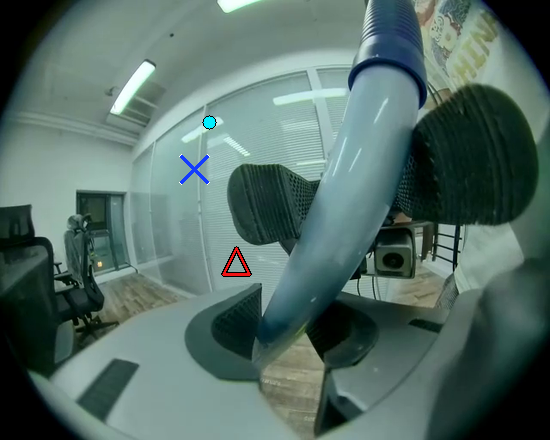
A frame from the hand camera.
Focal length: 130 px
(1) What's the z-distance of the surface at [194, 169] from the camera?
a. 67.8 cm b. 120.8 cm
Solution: b.
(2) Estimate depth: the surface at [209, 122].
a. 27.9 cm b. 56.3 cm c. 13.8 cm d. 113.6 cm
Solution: d.
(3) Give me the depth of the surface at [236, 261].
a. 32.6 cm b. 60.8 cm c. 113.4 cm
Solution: c.
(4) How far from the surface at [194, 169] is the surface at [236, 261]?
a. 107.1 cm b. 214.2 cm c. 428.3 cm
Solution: a.
